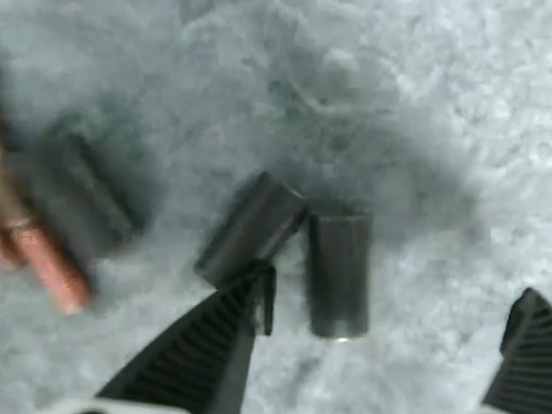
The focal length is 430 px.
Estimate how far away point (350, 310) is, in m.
0.119
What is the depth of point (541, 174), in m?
0.133
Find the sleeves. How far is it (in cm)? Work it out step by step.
Location: (338, 272)
Edges: (336, 337), (340, 212)
Size in pixels = sqrt((340 - 336)^2 + (337 - 212)^2) = 125 px
True size: about 3.5 cm
Depth = focal length * true size / size in pixels = 430 * 3.5 / 125 = 12.0 cm
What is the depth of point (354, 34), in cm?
12.5
